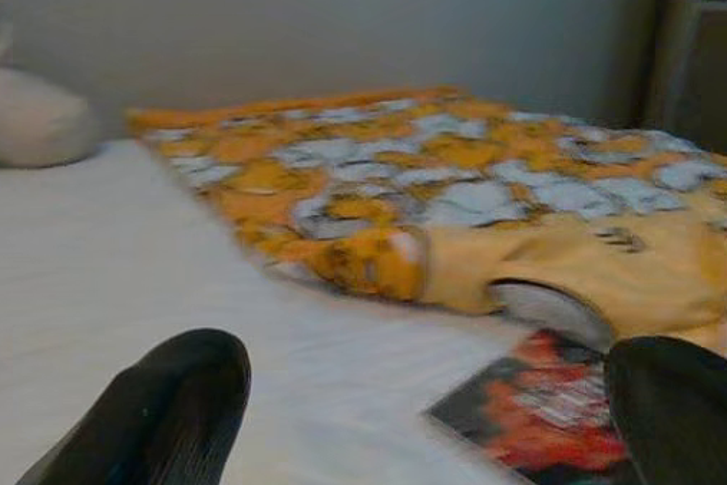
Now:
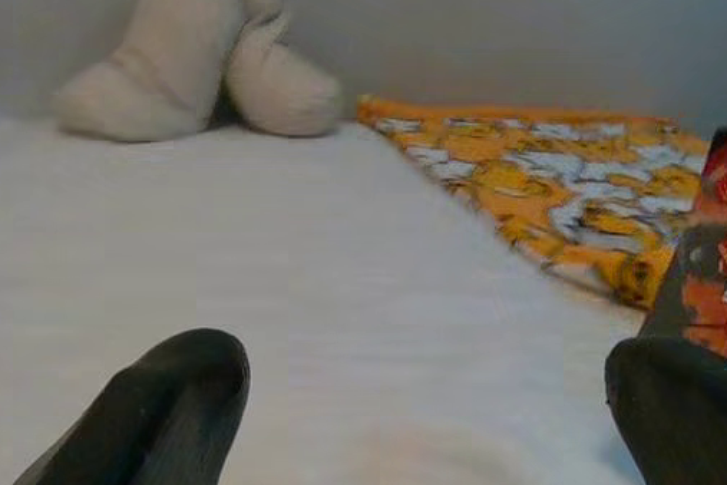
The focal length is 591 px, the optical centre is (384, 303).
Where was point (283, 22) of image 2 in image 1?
[3, 42]
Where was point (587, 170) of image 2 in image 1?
[356, 152]
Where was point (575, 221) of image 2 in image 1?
[317, 211]
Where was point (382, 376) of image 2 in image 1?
[26, 436]
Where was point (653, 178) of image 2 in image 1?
[421, 150]
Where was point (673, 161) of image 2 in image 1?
[445, 129]
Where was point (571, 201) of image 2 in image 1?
[323, 190]
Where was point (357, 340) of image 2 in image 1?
[15, 398]
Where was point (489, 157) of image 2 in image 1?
[256, 155]
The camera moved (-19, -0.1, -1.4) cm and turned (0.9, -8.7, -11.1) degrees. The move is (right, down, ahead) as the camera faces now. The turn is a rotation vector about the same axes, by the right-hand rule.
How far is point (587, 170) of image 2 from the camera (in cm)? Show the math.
Same point in image 1: (356, 152)
Lens distortion: small
Corrected for the turn = (356, 152) rotated by (-0.9, 8.7, 11.1) degrees = (474, 167)
Parallax in x = 474 − 587 = -113 px
Pixels from centre = 474 − 384 = 90 px
Depth = (focal length × move right − pixels from centre × move ahead) ÷ parallax = (591 × (-19) − 90 × (-1.4)) ÷ (-113) = (-11229 − (-126)) ÷ (-113) = -11103 ÷ (-113) = 98.3 cm
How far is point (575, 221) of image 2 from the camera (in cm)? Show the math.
Same point in image 1: (317, 211)
Lens distortion: small
Corrected for the turn = (317, 211) rotated by (-0.9, 8.7, 11.1) degrees = (424, 218)
Parallax in x = 424 − 575 = -151 px
Pixels from centre = 424 − 384 = 40 px
Depth = (focal length × move right − pixels from centre × move ahead) ÷ parallax = (591 × (-19) − 40 × (-1.4)) ÷ (-151) = (-11229 − (-56)) ÷ (-151) = -11173 ÷ (-151) = 74.0 cm
